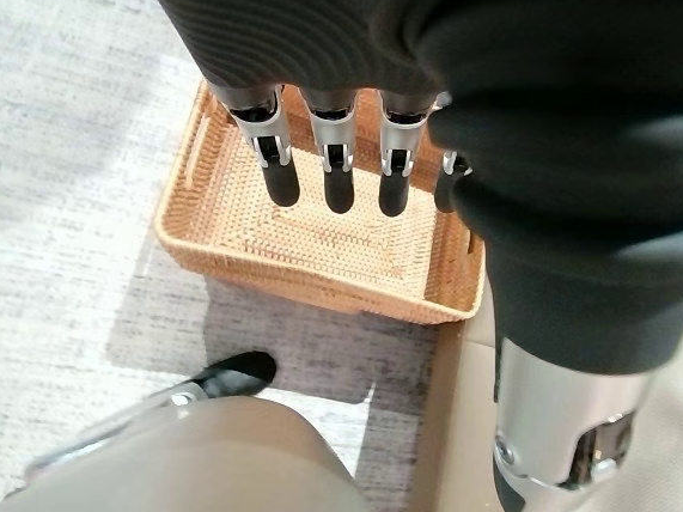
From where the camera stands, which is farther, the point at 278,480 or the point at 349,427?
the point at 349,427

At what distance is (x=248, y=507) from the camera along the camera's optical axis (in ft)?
0.34

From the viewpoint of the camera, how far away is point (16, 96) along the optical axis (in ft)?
2.03

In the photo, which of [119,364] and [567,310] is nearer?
[567,310]

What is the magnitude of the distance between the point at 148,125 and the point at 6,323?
36.1 centimetres

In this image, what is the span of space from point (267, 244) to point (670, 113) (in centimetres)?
49.2

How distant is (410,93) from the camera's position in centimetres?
9.9

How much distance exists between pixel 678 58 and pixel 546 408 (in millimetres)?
57

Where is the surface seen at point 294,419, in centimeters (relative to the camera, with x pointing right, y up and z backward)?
(-2.7, -9.5, -21.0)

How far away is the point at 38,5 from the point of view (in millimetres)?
668

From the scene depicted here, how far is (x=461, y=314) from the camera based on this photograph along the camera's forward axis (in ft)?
1.41

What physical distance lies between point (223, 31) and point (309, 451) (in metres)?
0.15

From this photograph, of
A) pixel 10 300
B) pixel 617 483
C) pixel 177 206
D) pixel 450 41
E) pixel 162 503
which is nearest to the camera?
pixel 450 41

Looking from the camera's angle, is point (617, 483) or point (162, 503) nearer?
point (162, 503)

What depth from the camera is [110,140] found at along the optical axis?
2.062 ft

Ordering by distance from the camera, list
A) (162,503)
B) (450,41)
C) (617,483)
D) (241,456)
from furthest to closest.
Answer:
(617,483)
(241,456)
(162,503)
(450,41)

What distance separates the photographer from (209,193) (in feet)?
1.69

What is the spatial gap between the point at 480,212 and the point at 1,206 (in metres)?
0.72

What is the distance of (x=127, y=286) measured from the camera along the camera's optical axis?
1.868 feet

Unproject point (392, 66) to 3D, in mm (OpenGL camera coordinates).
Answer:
(11, 40, -82)

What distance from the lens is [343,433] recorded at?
22.31 inches

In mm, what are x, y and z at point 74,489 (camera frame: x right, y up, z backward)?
(-89, -79, -123)

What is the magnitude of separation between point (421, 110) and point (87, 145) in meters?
0.66
